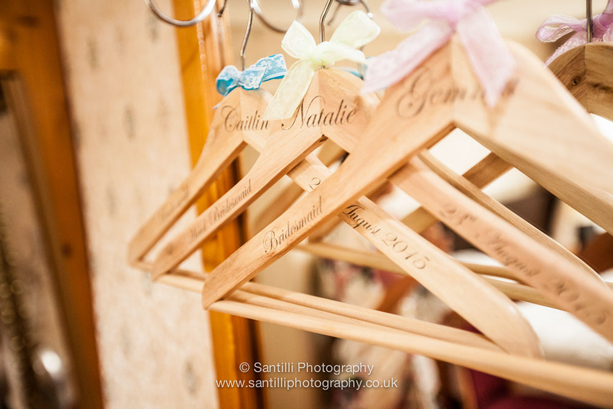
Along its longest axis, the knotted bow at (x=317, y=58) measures 10.0 cm.
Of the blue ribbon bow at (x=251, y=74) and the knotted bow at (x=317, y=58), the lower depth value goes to the knotted bow.
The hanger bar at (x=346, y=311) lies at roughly 31.7 cm from the camera.
